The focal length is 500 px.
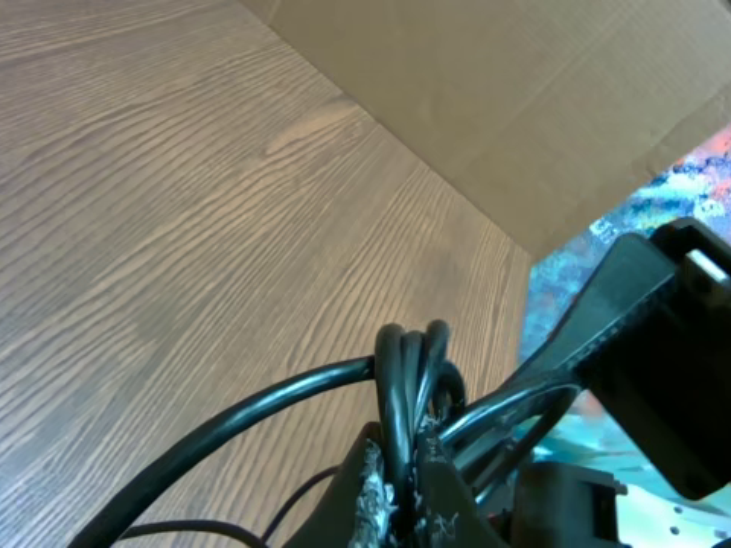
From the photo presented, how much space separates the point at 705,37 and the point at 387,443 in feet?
2.364

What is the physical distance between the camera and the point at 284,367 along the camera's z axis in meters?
0.459

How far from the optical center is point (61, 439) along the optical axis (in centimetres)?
33.9

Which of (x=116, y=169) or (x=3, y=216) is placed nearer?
(x=3, y=216)

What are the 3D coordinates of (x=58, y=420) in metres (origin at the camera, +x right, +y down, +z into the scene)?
(-0.203, 0.098, 0.344)

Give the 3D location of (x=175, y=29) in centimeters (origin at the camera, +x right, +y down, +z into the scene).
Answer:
(-23.9, -31.1, 64.8)

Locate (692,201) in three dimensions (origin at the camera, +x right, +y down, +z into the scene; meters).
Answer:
(0.492, -0.109, 0.702)

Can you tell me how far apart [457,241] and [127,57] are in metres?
0.477

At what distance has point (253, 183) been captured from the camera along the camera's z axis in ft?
1.872

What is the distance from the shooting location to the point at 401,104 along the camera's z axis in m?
0.774

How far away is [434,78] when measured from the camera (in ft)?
2.399

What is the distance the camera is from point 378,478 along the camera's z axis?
2.87 inches

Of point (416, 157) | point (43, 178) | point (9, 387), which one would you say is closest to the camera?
point (9, 387)

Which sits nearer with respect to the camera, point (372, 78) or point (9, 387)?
point (9, 387)

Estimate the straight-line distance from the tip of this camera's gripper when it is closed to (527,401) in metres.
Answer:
0.046

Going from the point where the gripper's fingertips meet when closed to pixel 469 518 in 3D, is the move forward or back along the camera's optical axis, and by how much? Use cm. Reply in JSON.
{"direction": "back", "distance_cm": 3.5}

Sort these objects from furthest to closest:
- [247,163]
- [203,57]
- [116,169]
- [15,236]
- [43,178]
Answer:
1. [203,57]
2. [247,163]
3. [116,169]
4. [43,178]
5. [15,236]

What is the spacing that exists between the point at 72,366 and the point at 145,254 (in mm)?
116

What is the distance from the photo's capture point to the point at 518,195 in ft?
2.576

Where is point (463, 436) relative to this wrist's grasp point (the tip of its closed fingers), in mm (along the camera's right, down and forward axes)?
(16, 5, 21)

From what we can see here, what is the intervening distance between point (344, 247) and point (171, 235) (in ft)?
0.646

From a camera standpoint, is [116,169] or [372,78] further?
[372,78]

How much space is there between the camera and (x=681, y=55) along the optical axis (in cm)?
59.3

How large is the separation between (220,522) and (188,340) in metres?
0.145

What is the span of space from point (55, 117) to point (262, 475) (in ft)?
1.223

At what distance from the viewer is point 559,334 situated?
133 millimetres

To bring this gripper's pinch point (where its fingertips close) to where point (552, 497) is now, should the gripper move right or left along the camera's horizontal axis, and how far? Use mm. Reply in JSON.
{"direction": "right", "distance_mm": 122}
